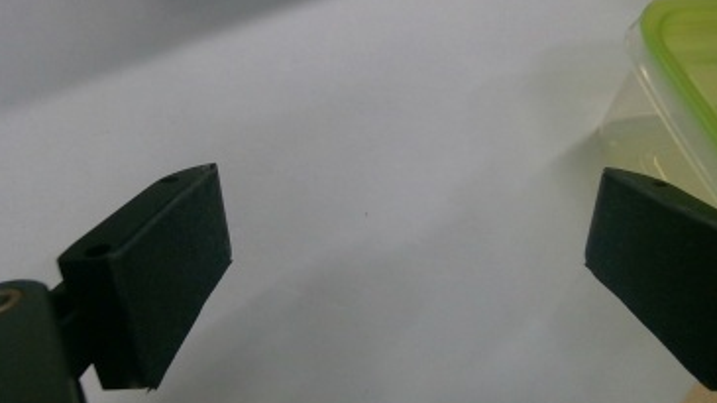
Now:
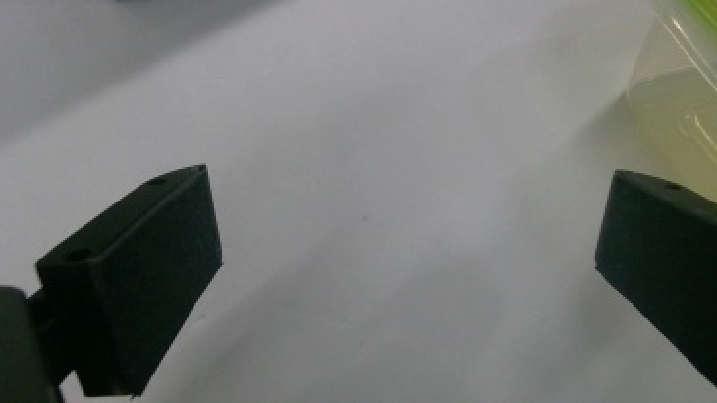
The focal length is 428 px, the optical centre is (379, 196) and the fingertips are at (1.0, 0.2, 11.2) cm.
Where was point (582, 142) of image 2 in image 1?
[560, 168]
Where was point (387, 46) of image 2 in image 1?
[396, 59]
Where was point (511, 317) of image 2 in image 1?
[497, 314]
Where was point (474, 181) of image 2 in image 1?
[465, 192]
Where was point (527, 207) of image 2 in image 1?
[511, 219]
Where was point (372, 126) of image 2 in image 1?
[376, 131]
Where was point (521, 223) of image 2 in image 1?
[506, 232]
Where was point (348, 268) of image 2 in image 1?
[348, 261]
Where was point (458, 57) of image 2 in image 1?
[458, 79]
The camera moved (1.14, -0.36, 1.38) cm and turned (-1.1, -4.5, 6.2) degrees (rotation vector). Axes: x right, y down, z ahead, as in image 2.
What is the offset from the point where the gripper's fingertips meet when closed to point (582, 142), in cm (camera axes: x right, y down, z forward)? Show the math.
Same point in image 1: (560, 168)
Lens distortion: small, but the parallax is too slight for a reliable depth
Depth by eye ≈ 14.8 cm
Right of the camera = (x - centre x) * depth / focal length = (582 - 379) * 14.8 / 428 = 7.0 cm
Down from the camera = (y - centre y) * depth / focal length = (142 - 196) * 14.8 / 428 = -1.9 cm
Offset = (right, down, depth) - fingertips = (7.0, -1.9, 14.8) - (1.0, 0.2, 11.2) = (6.0, -2.1, 3.6) cm
Between the fingers? no
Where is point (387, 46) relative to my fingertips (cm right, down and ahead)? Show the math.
Same point in image 1: (396, 59)
Lens distortion: small
With the camera's turn undone = (396, 59) rotated by (1.1, 4.5, -6.2) degrees = (414, 46)
Parallax in x = 414 - 387 = 27 px
Pixels from centre = 414 - 379 = 35 px
Depth = (focal length * move right - pixels from centre * move ahead) / parallax = (428 * 1.14 - 35 * 1.38) / 27 = (487.92 - 48.3) / 27 = 439.62 / 27 = 16.3 cm
Right of the camera = (x - centre x) * depth / focal length = (387 - 379) * 16.3 / 428 = 0.3 cm
Down from the camera = (y - centre y) * depth / focal length = (46 - 196) * 16.3 / 428 = -5.7 cm
Offset = (right, down, depth) - fingertips = (0.3, -5.7, 16.3) - (1.0, 0.2, 11.2) = (-0.7, -5.9, 5.1) cm
Between the fingers? no
